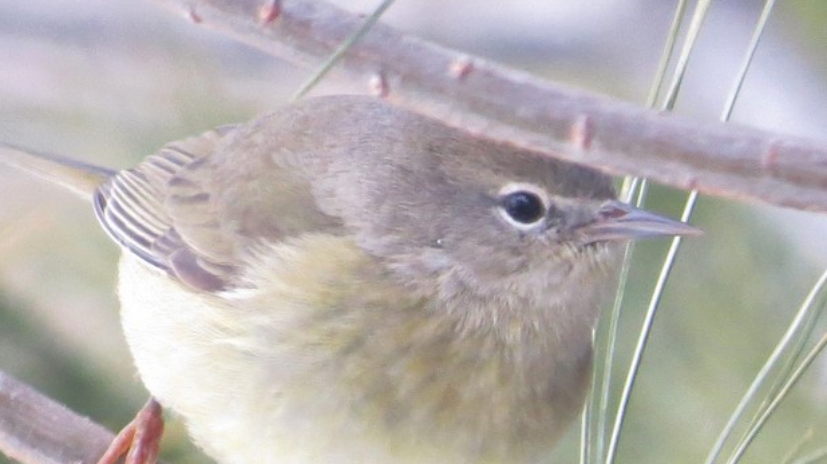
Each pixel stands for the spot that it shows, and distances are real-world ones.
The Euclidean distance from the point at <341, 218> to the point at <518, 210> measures 1 inch.
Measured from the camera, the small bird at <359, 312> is 14 inches away.
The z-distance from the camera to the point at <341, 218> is 15 inches.
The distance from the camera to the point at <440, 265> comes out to 15 inches.
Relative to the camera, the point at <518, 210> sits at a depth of 15 inches.
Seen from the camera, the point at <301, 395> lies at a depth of 14 inches.
